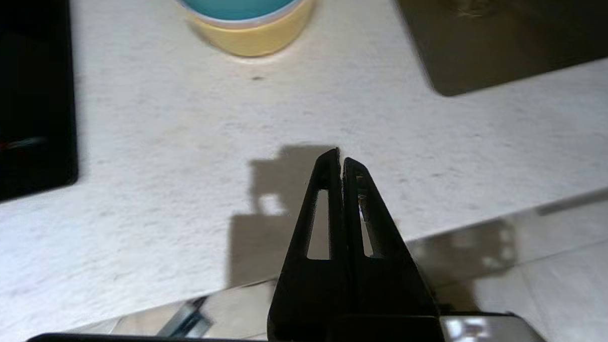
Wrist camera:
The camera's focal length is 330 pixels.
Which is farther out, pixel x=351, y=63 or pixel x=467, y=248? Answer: pixel x=467, y=248
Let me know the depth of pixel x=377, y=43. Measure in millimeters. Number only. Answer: 284
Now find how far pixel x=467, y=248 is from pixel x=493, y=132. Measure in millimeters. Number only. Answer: 815
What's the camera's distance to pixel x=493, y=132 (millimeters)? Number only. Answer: 254
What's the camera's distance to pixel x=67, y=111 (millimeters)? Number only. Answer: 275
